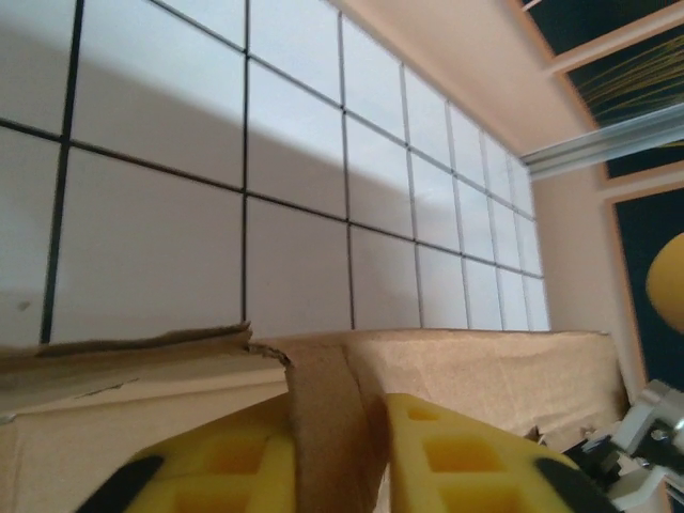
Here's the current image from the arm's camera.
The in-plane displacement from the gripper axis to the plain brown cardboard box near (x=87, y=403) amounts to 11 centimetres left and 6 centimetres down.
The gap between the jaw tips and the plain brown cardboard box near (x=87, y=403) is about 14 centimetres.
